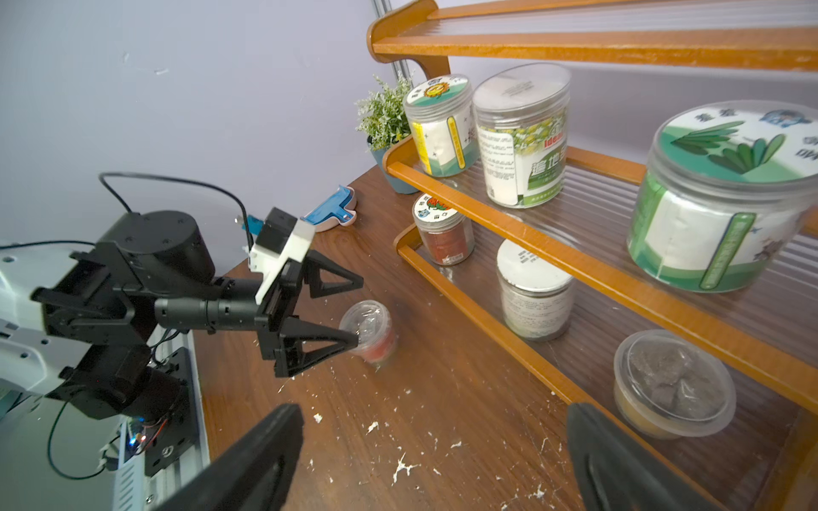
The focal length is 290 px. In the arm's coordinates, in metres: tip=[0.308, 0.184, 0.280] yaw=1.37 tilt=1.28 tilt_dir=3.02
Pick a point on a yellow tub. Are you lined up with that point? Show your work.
Yellow tub: pixel (672, 394)
Going straight down, the gripper lands: below the picture
Error right in the picture ≈ 0.162 m
Error up in the picture ≈ 0.066 m
Picture right, in the arm's axes = (cos(yaw), sin(yaw)) = (cos(1.37), sin(1.37)) = (0.199, 0.980)
Picture up, in the arm's axes = (-sin(yaw), cos(yaw)) = (-0.980, 0.199)
Move = error right × picture right + error up × picture up = 0.162 × (0.199, 0.980) + 0.066 × (-0.980, 0.199) = (-0.032, 0.172) m
Goal = tip + move = (0.308, 0.184) + (-0.032, 0.172) = (0.276, 0.356) m
Length of the move = √((-0.032)² + 0.172²) = 0.175 m
Lined up (within 0.02 m)? 0.175 ≥ 0.02, so no
